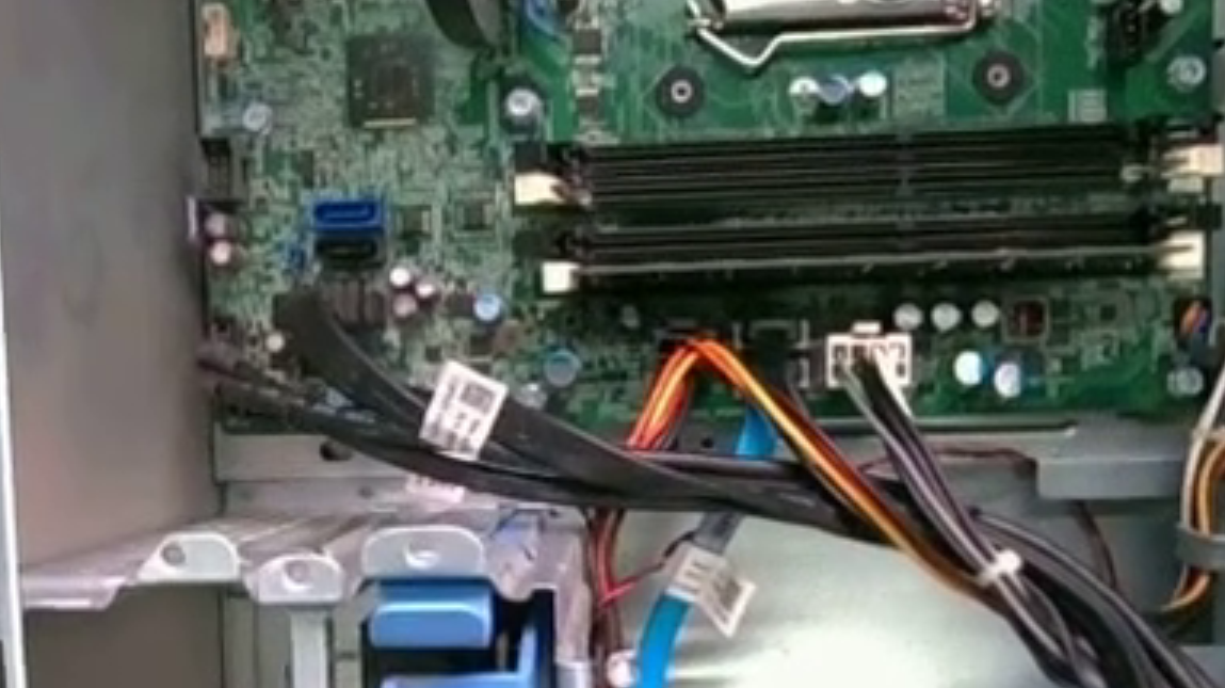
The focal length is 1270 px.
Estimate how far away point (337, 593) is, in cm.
17.9
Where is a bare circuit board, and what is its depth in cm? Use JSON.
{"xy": [788, 36], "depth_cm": 30.2}
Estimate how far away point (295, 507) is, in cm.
33.2
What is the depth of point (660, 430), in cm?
27.1
